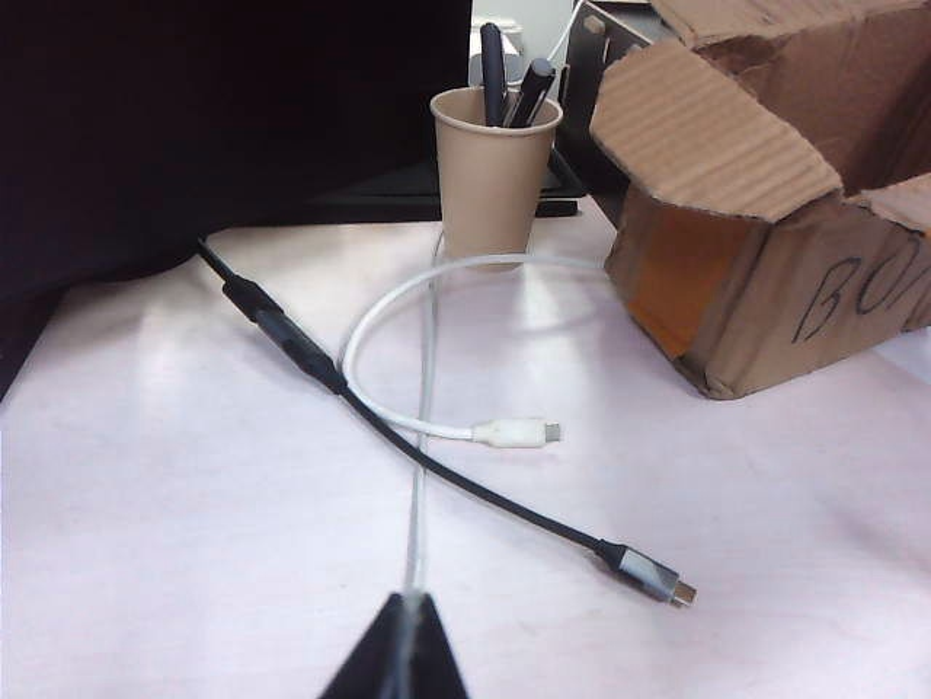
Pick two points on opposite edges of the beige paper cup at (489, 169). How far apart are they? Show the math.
Actual size: about 6.0 cm
Edges: (440, 174), (545, 164)
Size in pixels = sqrt((545 - 440)^2 + (174 - 164)^2) = 105 px
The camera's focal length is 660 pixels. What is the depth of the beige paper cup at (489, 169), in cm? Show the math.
Distance from the camera = focal length * actual size / size in pixels = 660 * 6.0 / 105 = 37.7 cm
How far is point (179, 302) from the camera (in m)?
0.364
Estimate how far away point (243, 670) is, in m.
0.209
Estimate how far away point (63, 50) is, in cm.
25.1
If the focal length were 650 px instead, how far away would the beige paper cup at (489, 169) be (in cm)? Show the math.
Distance from the camera = focal length * actual size / size in pixels = 650 * 6.0 / 105 = 37.1 cm
